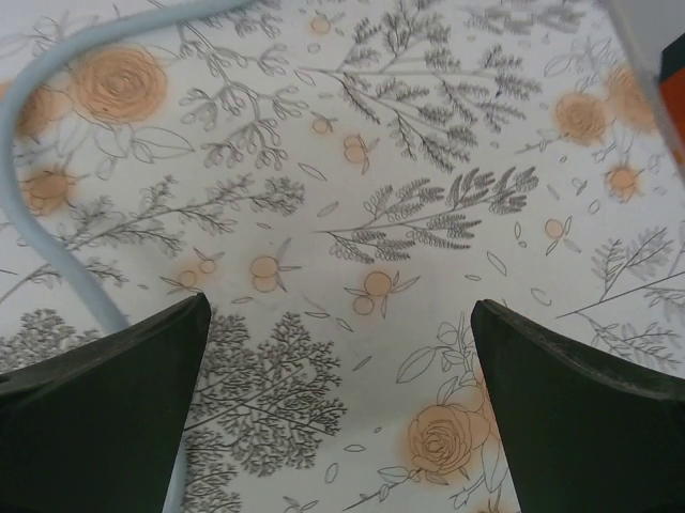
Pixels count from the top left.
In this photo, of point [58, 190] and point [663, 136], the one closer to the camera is point [58, 190].
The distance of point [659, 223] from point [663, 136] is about 5.0 cm.
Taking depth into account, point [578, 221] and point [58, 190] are 23.0 cm apart.
